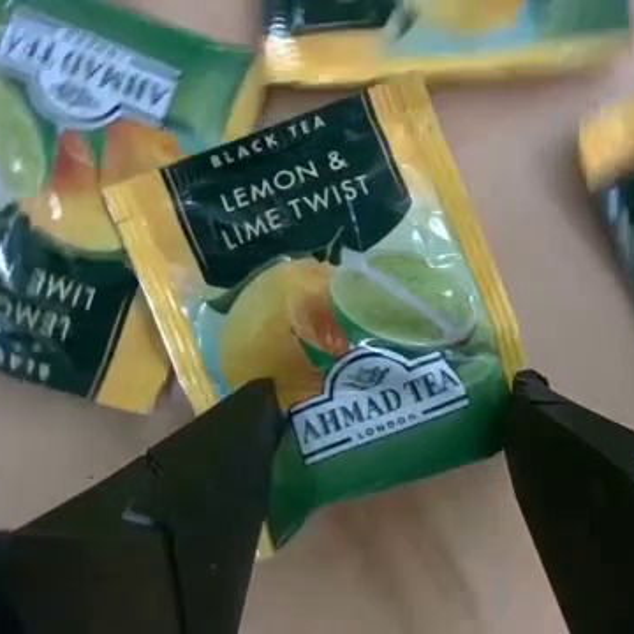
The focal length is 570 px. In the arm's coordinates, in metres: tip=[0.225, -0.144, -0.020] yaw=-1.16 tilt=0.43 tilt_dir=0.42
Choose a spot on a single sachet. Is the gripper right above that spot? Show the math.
Single sachet: pixel (321, 354)
Spot straight below the gripper: (399, 410)
Gap right in the image: about -0.014 m
Gap up in the image: about 0.010 m
Image right, in the arm's axes = (cos(yaw), sin(yaw)) = (cos(-1.16), sin(-1.16)) = (0.399, -0.917)
Image up, in the arm's axes = (-sin(yaw), cos(yaw)) = (0.917, 0.399)
Move = gap right * image right + gap up * image up = -0.014 * (0.399, -0.917) + 0.010 * (0.917, 0.399) = (0.004, 0.017) m
New position = tip + move = (0.225, -0.144) + (0.004, 0.017) = (0.229, -0.127) m
Length of the move = sqrt(0.004^2 + 0.017^2) = 0.017 m
Lined up (within 0.02 m)? 0.017 < 0.02, so yes
